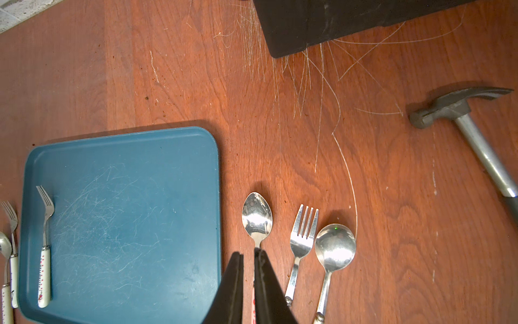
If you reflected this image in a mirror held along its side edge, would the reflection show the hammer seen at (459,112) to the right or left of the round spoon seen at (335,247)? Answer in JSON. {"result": "left"}
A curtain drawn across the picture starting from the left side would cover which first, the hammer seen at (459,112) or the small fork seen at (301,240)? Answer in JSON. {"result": "the small fork"}
